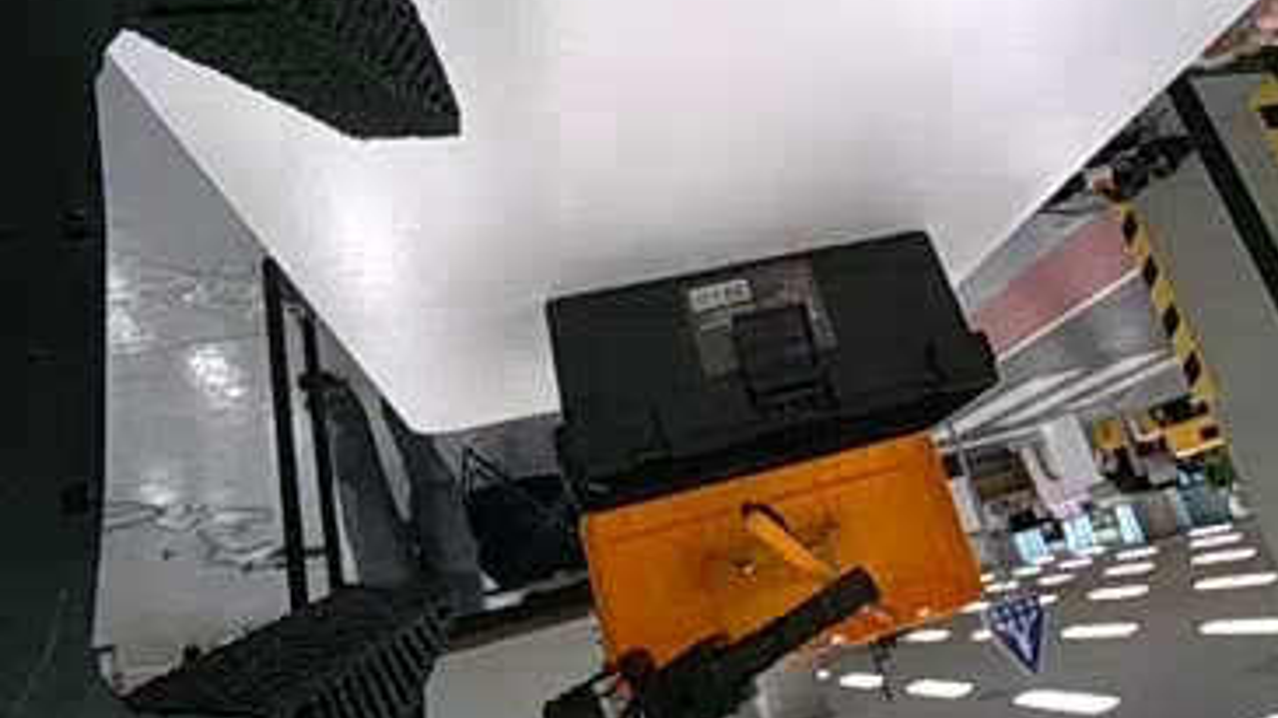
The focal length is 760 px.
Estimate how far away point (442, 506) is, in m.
2.40
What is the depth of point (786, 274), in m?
0.62
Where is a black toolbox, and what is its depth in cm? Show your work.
Pixel: (744, 369)
Opposite edges: (566, 406), (968, 326)
Size in pixels = √((968 - 566)² + (406 - 326)²) = 410 px
True size ≈ 32.7 cm
Depth = focal length · true size / size in pixels = 760 · 32.7 / 410 = 60.6 cm
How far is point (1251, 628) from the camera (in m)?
6.66
